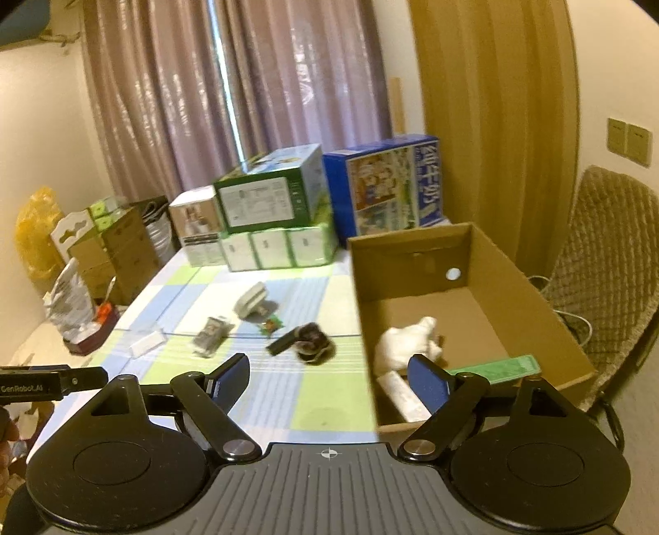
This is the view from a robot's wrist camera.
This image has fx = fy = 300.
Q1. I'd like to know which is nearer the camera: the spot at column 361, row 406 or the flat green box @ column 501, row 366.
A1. the flat green box @ column 501, row 366

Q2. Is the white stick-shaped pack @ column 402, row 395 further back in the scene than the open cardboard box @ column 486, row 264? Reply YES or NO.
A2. NO

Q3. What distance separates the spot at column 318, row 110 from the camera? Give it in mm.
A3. about 1360 millimeters

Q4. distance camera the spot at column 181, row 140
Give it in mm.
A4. about 1480 millimeters

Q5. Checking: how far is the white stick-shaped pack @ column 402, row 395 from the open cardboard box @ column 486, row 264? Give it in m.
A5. about 0.250 meters

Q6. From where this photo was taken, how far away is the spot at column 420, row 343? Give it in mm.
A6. about 383 millimeters

